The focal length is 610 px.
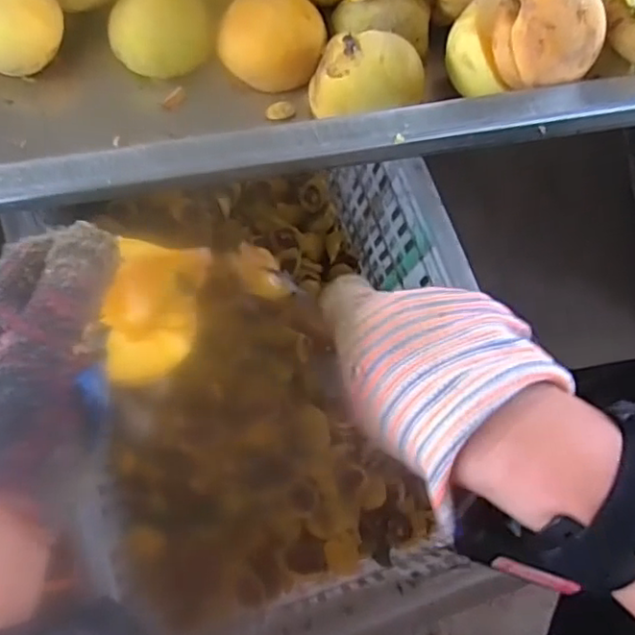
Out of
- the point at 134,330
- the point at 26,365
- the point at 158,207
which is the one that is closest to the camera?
the point at 26,365

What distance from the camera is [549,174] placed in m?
0.818

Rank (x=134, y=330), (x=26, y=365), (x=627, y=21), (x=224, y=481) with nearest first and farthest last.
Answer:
(x=26, y=365)
(x=134, y=330)
(x=627, y=21)
(x=224, y=481)

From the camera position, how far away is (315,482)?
0.590m

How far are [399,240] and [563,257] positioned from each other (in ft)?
1.026

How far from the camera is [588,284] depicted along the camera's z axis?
2.638 ft

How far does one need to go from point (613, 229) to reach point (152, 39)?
0.649 m

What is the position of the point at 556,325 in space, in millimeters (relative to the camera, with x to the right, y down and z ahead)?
(304, 9, 817)

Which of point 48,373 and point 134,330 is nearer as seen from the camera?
point 48,373

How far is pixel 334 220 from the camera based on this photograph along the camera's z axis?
757 mm

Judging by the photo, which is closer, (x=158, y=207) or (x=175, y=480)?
(x=175, y=480)

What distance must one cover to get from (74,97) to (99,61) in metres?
0.030

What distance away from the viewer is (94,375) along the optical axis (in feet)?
0.767

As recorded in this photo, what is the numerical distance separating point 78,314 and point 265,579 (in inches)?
16.22

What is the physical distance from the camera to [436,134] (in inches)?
12.97

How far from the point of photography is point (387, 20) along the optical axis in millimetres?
366

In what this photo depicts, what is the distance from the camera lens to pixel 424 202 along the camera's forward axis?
1.762ft

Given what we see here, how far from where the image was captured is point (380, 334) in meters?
0.313

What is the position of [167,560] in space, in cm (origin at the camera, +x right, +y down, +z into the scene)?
(-14.1, 22.7, 57.4)

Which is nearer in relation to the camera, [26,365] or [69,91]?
[26,365]

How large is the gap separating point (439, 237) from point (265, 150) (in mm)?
252

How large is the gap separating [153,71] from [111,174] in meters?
0.108

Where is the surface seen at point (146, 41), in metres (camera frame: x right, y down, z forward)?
(-0.106, -0.170, 0.364)
